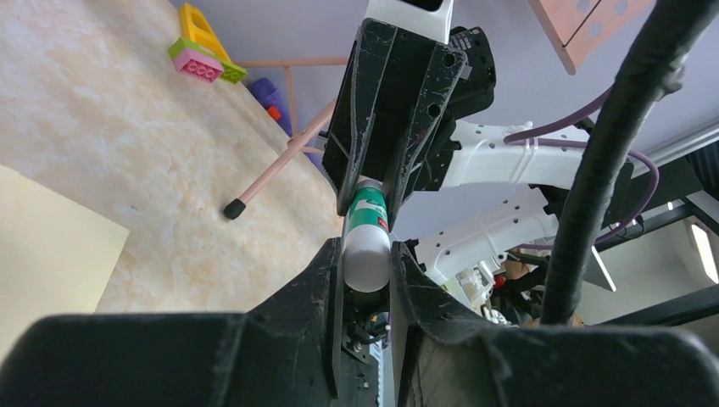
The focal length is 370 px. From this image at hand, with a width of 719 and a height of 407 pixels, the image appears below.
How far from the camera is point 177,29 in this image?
0.578m

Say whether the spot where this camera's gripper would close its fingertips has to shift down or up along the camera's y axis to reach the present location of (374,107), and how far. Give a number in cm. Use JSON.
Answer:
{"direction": "up", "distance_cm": 7.7}

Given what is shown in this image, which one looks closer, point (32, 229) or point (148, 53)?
point (32, 229)

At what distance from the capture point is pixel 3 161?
0.937 ft

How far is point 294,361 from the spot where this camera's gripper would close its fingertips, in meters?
0.094

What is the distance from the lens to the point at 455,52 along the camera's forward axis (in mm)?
223

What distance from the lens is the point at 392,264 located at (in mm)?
122

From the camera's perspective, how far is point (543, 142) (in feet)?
1.297

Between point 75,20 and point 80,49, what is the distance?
0.142ft

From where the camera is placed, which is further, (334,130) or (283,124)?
(283,124)

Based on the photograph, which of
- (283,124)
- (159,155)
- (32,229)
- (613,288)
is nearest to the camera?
(32,229)

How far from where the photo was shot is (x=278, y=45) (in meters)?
0.693

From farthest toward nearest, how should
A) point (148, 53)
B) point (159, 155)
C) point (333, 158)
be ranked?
point (148, 53)
point (159, 155)
point (333, 158)

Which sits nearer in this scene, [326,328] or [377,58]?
[326,328]

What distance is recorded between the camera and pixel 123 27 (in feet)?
1.555

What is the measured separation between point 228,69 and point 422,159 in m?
0.489

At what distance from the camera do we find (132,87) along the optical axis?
436 millimetres

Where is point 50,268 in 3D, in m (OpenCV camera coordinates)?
(-0.241, 0.050, 0.277)

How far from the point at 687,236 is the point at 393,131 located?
18.407ft

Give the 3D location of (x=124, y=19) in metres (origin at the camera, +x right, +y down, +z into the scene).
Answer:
(-0.321, -0.245, 0.481)

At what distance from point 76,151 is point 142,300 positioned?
15.4cm

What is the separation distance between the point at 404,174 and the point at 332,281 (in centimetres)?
11.1

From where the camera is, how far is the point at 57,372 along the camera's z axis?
3.1 centimetres

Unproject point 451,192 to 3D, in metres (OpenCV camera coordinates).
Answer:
(0.205, -0.025, 0.874)

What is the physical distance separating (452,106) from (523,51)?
1.443 ft

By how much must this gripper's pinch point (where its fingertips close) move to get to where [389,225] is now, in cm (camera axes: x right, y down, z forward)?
(1.3, -0.7, 4.7)

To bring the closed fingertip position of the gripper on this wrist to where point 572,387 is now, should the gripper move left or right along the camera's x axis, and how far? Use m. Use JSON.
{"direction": "right", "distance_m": 0.017}
